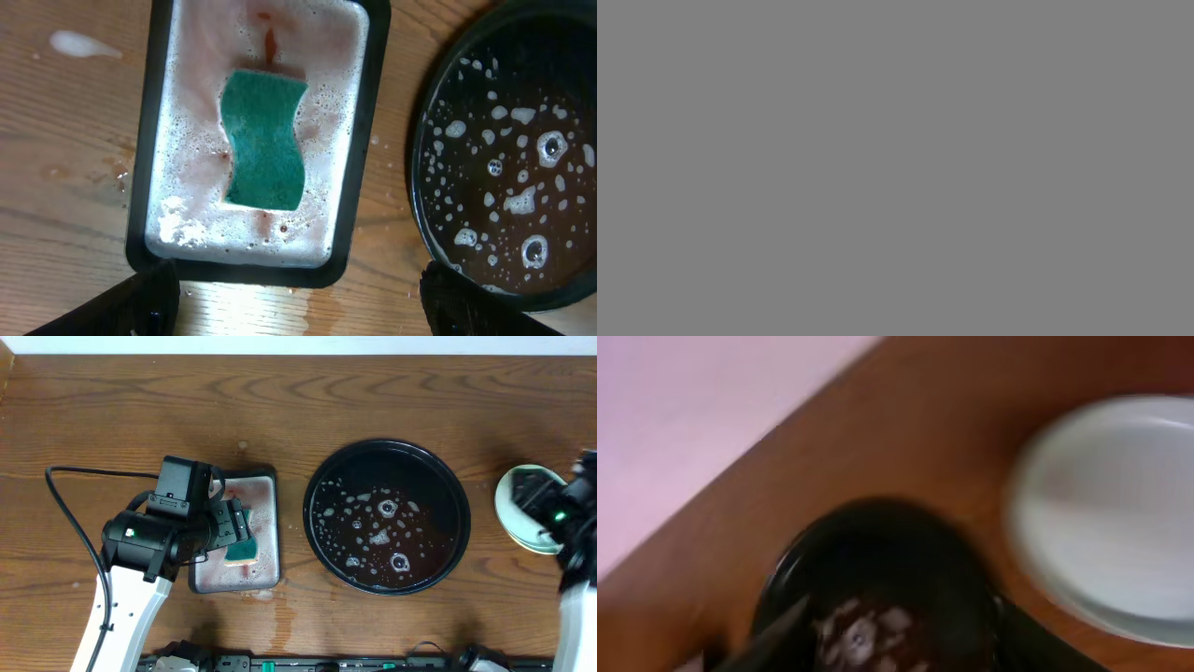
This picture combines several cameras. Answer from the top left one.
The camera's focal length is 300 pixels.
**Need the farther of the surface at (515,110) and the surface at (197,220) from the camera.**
The surface at (515,110)

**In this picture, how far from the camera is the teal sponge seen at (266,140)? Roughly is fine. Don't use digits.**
Twenty-six centimetres

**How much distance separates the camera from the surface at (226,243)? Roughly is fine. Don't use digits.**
Twenty-eight centimetres

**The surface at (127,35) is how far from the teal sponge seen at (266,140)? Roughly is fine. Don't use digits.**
Fifteen centimetres

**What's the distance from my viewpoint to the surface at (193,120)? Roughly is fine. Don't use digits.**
Twenty-six centimetres

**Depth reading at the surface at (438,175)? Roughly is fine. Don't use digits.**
Thirty-two centimetres

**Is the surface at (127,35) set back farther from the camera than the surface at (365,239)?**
No

